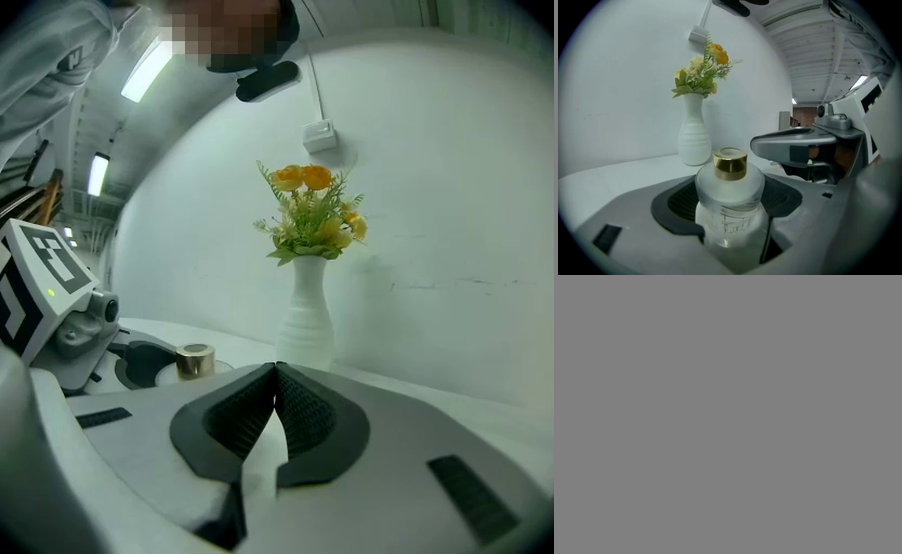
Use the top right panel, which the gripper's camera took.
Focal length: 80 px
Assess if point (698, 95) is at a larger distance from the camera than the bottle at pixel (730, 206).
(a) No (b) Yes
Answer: (b)
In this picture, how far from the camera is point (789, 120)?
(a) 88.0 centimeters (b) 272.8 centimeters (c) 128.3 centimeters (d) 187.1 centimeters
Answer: (a)
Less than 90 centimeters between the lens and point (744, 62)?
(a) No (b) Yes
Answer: (b)
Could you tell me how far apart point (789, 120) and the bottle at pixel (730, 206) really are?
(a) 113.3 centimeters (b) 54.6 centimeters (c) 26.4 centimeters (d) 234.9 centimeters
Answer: (a)
